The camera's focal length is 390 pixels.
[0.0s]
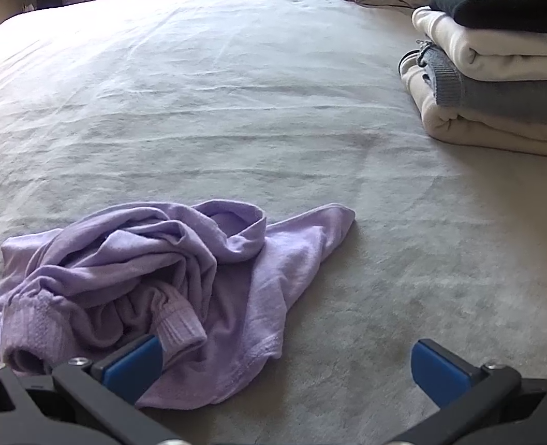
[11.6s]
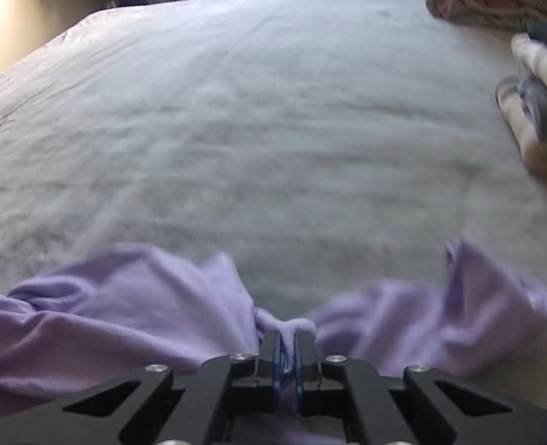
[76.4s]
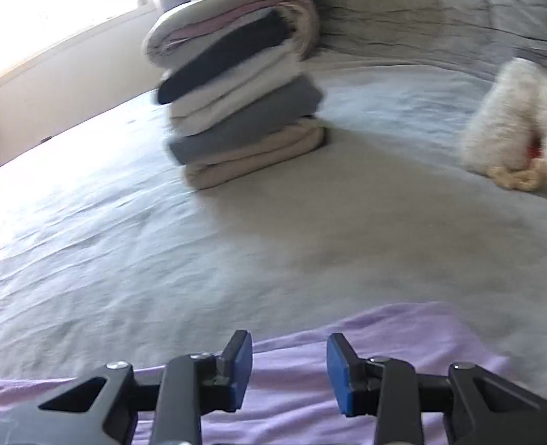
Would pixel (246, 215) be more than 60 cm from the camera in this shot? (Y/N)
N.
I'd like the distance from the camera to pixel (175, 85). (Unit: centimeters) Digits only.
41.5
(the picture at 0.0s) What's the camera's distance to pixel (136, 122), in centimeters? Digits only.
40.2
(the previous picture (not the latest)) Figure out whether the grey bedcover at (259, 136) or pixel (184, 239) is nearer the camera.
pixel (184, 239)
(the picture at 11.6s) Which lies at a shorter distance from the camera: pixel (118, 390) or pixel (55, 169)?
pixel (118, 390)
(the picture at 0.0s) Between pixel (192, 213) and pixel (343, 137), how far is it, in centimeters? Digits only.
20.1
